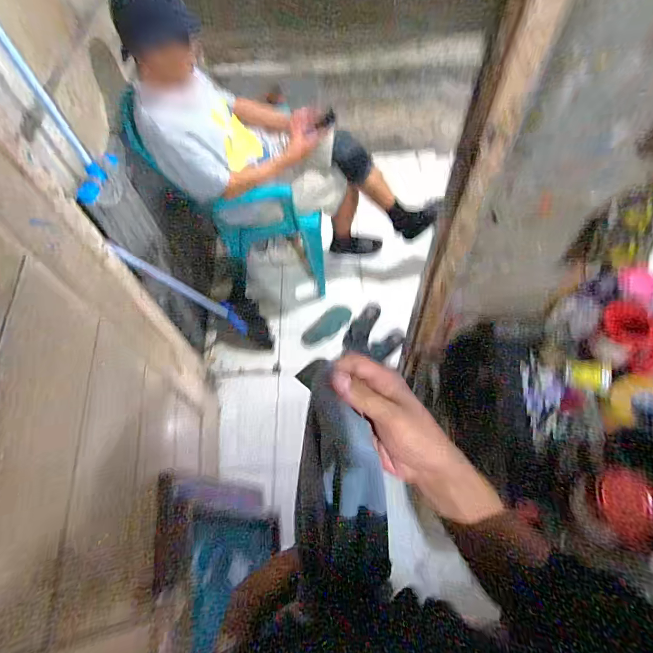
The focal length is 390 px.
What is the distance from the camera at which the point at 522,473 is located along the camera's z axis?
869 mm

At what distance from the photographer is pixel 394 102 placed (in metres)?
2.174

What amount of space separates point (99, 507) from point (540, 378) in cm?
95.3

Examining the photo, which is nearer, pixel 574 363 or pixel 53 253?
pixel 53 253

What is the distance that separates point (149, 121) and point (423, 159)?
56.45 inches

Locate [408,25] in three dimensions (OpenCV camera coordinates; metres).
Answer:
(0.409, -1.502, 1.939)

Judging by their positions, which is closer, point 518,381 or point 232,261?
point 518,381

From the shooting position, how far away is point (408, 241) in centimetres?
162.5

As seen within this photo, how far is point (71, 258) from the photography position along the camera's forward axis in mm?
756

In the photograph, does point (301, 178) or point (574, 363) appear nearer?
point (574, 363)

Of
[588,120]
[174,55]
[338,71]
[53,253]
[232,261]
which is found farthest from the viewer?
[338,71]

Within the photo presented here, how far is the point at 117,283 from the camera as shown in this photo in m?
0.908

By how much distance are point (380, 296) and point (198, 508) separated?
110.4 centimetres

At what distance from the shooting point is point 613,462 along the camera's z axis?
76.1cm

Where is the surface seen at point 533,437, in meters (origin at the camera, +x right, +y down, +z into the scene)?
(0.463, 0.249, 0.871)

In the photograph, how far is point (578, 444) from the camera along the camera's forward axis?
31.90 inches

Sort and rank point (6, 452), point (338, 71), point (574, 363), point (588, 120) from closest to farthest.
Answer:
point (6, 452), point (588, 120), point (574, 363), point (338, 71)

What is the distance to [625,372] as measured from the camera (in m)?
0.820

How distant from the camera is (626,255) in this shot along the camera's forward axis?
2.482ft

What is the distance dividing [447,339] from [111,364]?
834 millimetres

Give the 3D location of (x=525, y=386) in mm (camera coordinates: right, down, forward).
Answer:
(463, 140, 904)

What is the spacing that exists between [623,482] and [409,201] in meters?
1.799

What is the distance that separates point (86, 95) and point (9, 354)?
2.636 feet
